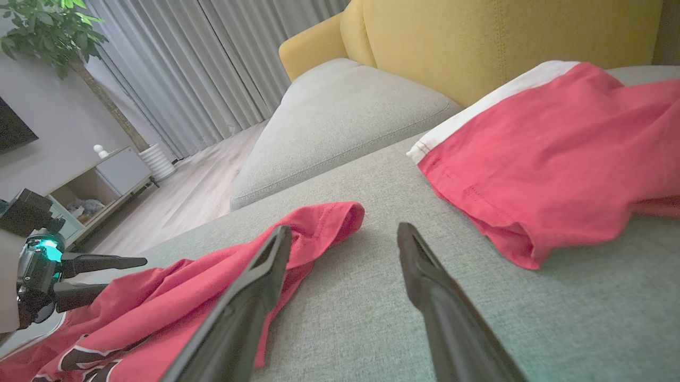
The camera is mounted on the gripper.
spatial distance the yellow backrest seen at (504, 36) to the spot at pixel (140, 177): 305.3 cm
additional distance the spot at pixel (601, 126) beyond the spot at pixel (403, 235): 5.1 cm
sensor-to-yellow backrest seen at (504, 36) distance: 40.5 cm
